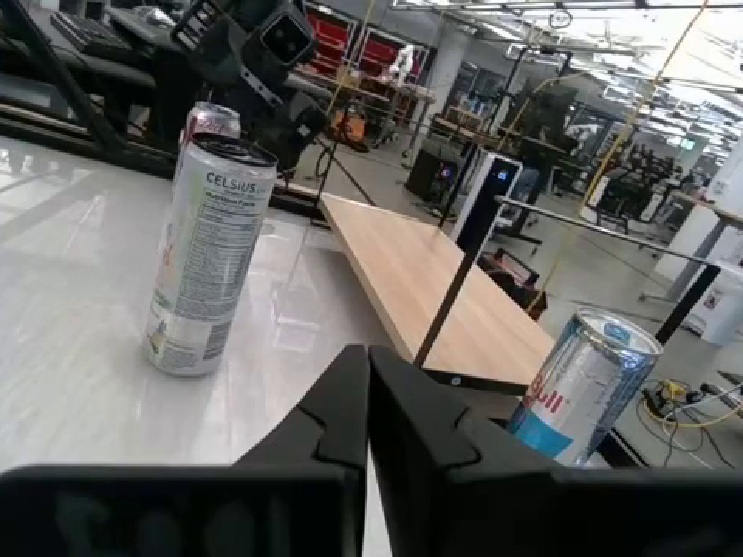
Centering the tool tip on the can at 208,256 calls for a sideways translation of 0.08 meters to the left.
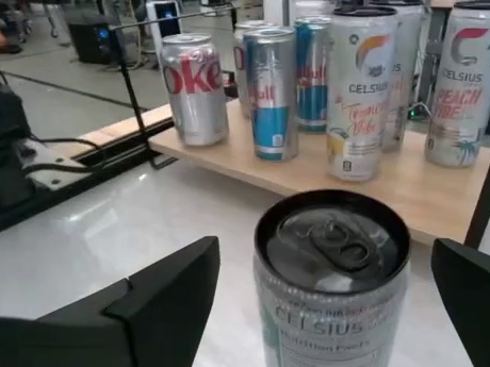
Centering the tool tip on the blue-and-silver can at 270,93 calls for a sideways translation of 0.04 meters to the left.
